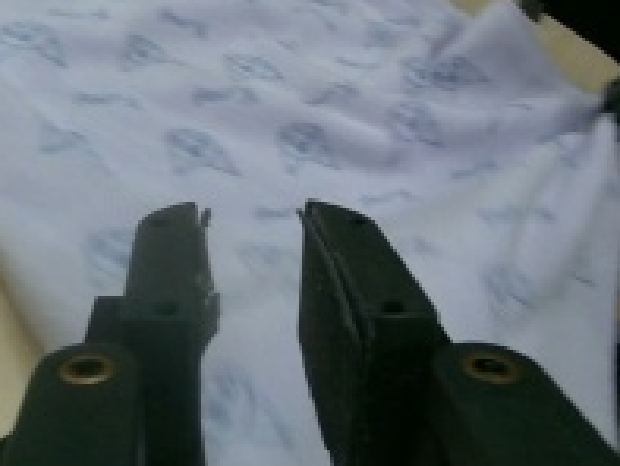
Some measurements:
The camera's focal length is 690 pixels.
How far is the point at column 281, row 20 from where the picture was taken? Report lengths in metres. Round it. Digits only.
0.35
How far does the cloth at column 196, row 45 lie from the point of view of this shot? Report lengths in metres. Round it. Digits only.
0.31
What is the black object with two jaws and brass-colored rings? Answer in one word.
Gripper
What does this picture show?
A black two-fingered gripper is held open over a pale cloth with a faint blue printed pattern, spread across a light tan surface.
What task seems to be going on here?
Handling or folding a cloth
